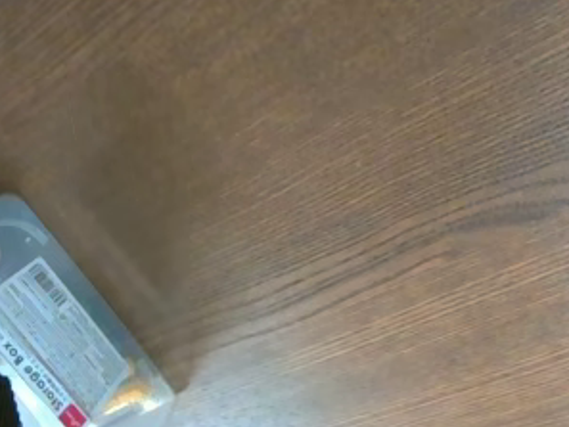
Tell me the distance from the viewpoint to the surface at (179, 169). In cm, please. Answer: 32.7 cm
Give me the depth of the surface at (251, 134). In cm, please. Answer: 30.7 cm
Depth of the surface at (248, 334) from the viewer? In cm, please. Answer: 35.7 cm
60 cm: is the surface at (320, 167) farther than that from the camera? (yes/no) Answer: No
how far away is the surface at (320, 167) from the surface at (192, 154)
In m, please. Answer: 0.068 m
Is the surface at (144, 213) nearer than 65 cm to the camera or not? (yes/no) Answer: Yes
